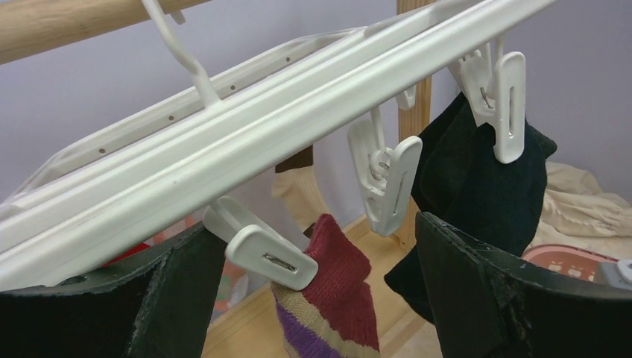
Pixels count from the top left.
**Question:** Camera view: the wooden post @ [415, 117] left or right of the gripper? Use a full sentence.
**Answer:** Measured against the claw, the wooden post @ [415, 117] lies right.

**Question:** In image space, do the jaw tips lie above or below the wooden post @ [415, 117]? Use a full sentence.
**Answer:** The jaw tips appear below the wooden post @ [415, 117] in the picture.

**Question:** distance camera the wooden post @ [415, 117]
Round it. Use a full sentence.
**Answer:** Relative to the camera, the wooden post @ [415, 117] sits at a depth of 18 inches.

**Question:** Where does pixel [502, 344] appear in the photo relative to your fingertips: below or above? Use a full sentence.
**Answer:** In the photo, pixel [502, 344] is below the fingertips.

